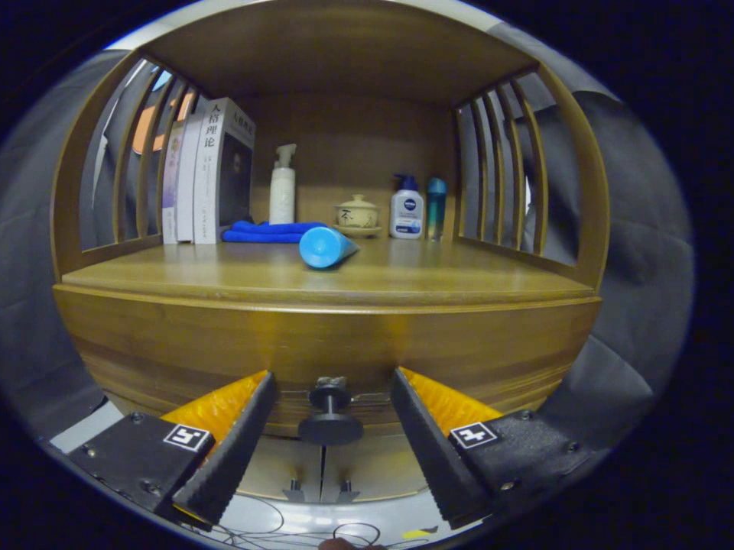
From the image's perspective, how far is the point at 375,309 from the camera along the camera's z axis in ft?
0.418

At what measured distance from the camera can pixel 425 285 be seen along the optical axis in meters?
0.151

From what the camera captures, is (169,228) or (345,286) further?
(169,228)

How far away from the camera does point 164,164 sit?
232 mm

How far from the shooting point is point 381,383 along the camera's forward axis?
0.139 meters

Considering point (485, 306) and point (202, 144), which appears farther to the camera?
point (202, 144)

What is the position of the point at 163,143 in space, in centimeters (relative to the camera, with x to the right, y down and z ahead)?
(-29.3, -23.6, 21.4)

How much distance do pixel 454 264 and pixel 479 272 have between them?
30mm

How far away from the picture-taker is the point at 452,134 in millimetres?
439

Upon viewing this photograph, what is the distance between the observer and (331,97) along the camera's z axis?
379 millimetres

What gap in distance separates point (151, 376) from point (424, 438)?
0.193 m

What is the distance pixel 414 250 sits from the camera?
0.308 meters

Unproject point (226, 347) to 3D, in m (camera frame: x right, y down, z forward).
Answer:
(-0.079, 0.048, 0.118)

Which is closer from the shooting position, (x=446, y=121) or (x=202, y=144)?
(x=202, y=144)

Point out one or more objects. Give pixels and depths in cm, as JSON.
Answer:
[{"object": "white pump bottle", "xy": [282, 186], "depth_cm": 38.6}, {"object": "round dark knob", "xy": [330, 416], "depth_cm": 10.0}, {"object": "small lidded cup", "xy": [358, 215], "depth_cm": 39.0}, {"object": "countertop", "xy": [327, 278], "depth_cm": 15.3}, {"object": "teal bottle", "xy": [436, 205], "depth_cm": 46.5}, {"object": "blue tube", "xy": [327, 247], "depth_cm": 16.9}]

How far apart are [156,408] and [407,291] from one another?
0.244 metres

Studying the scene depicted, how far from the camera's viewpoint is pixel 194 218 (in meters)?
0.272

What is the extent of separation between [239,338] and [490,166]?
1.513ft
